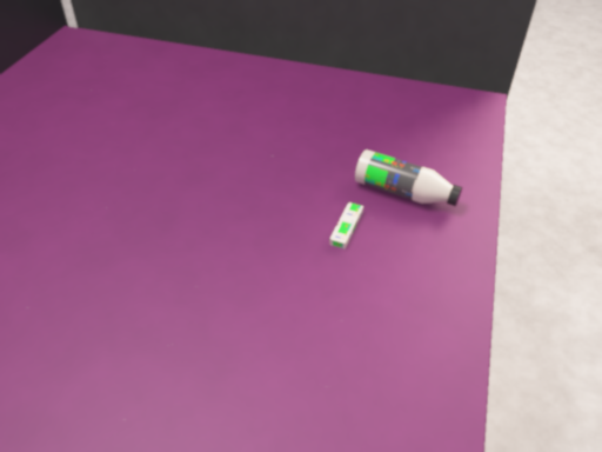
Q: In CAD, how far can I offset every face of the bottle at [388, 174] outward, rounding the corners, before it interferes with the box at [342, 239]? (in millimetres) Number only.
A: 46
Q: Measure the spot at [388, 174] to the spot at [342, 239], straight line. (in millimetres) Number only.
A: 132
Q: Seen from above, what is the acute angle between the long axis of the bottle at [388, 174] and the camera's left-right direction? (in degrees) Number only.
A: 27
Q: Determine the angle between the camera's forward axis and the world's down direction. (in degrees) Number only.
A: 46
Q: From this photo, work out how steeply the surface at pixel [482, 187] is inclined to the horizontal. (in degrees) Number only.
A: 0
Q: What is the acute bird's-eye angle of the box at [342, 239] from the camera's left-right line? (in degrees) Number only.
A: 68
